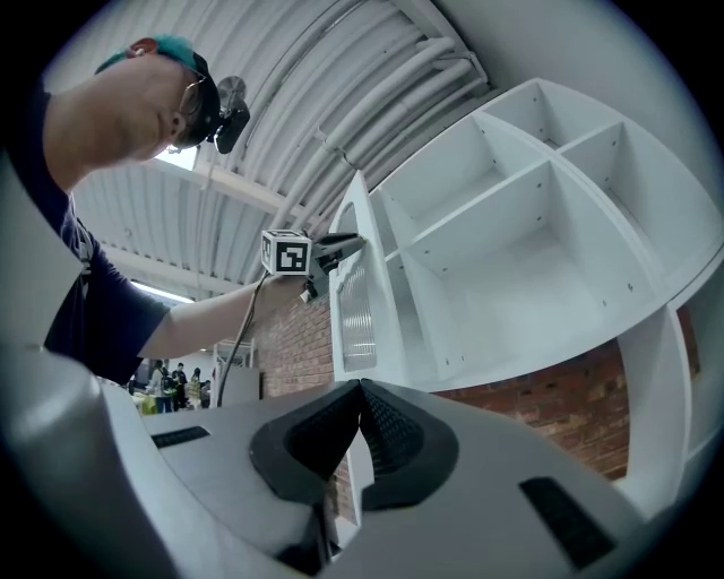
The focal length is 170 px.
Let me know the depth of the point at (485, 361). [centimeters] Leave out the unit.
39.6
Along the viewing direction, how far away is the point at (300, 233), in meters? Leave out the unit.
0.295
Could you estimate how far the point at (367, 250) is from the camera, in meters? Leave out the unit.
0.349
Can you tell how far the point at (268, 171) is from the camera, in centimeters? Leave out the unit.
121.8
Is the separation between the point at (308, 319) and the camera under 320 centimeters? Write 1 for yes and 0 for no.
1
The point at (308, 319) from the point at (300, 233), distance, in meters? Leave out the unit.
1.130
